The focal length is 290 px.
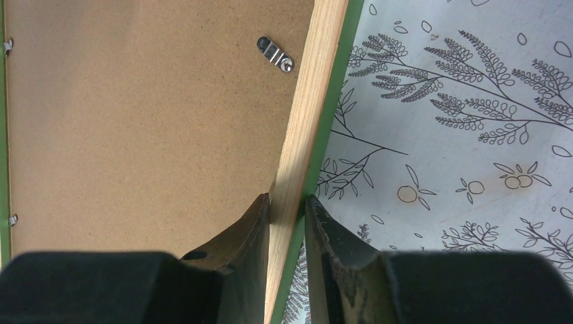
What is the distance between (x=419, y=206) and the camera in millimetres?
134

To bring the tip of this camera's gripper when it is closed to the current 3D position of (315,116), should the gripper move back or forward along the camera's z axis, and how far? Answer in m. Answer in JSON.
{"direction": "back", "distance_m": 0.019}

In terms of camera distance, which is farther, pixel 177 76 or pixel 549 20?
pixel 177 76

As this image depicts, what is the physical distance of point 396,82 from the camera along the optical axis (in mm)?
131

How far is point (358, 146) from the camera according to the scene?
14.3 centimetres

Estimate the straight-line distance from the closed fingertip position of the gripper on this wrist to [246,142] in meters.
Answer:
0.039

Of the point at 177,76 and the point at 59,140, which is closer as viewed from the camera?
the point at 177,76

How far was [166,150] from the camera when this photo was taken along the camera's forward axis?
0.186 meters

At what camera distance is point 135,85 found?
0.190 metres

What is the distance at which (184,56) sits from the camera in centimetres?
16.8

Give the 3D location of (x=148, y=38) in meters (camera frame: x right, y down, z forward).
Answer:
(-0.087, -0.079, 0.179)

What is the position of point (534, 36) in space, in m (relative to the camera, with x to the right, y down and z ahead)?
(0.091, -0.048, 0.107)

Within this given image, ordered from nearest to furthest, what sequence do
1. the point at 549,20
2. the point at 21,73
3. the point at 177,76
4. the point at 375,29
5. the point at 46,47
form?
the point at 549,20
the point at 375,29
the point at 177,76
the point at 46,47
the point at 21,73

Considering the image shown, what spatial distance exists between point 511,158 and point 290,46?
0.106 meters

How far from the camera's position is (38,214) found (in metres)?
0.279

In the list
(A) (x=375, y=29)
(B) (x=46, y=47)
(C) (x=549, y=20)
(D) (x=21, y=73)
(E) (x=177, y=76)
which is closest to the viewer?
(C) (x=549, y=20)

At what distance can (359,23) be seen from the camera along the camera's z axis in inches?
5.30

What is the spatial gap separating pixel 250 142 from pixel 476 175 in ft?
0.350

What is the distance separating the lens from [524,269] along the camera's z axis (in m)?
0.032

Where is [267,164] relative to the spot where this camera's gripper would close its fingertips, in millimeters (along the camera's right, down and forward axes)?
(-11, -19, 5)

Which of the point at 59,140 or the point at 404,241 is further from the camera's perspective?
the point at 59,140

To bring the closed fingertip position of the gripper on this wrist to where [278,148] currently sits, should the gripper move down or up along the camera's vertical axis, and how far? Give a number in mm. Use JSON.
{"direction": "up", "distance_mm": 27}

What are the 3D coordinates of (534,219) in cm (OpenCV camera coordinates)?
(9.7, 2.2, 11.5)

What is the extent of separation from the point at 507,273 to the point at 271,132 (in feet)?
0.415

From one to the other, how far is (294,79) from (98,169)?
17.6cm

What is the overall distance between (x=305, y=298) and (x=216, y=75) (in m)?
0.136

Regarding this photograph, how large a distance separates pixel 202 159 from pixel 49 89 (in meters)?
0.171
